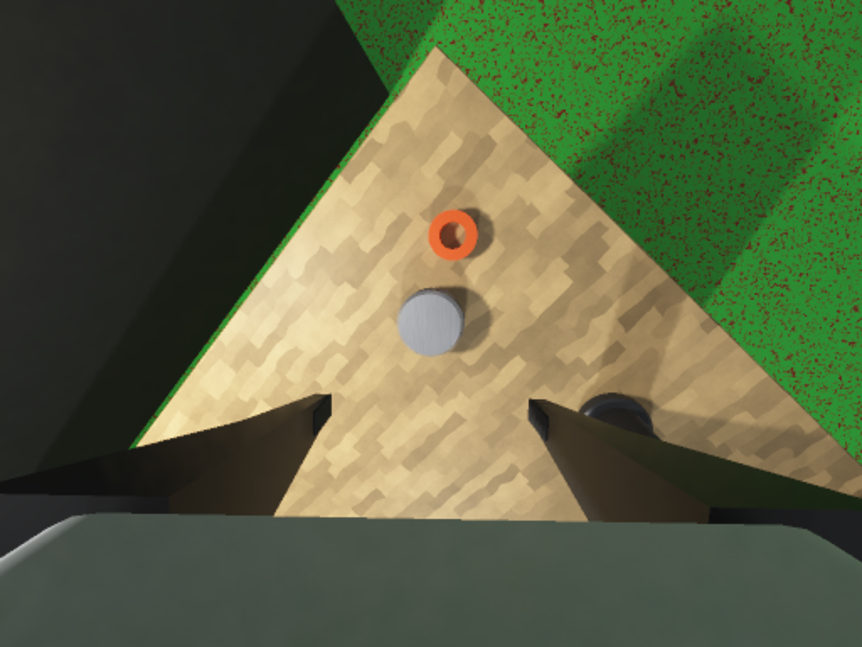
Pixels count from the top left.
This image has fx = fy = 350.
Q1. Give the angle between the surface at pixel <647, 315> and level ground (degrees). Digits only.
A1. 0

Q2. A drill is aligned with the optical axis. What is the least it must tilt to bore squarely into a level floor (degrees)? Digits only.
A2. 15

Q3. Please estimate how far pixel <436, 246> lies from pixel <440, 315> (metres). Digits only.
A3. 0.084

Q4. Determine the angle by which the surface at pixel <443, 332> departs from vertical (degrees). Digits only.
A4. 90

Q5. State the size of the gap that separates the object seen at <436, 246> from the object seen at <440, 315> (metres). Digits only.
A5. 0.038

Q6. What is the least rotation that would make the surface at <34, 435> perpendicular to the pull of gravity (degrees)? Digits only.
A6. 90

